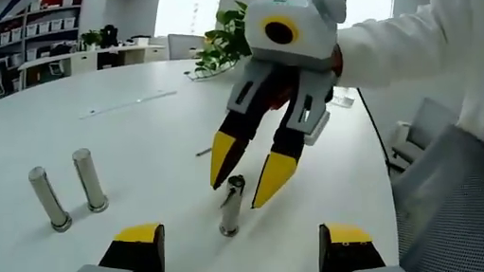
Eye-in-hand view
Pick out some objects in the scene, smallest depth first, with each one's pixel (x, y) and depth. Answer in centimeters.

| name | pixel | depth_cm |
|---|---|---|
| silver metal cylinder | [230, 208] | 15.8 |
| silver metal cylinder | [98, 201] | 16.0 |
| green potted plant | [225, 45] | 79.6 |
| gray mesh office chair | [180, 46] | 156.9 |
| green potted plant | [92, 39] | 229.7 |

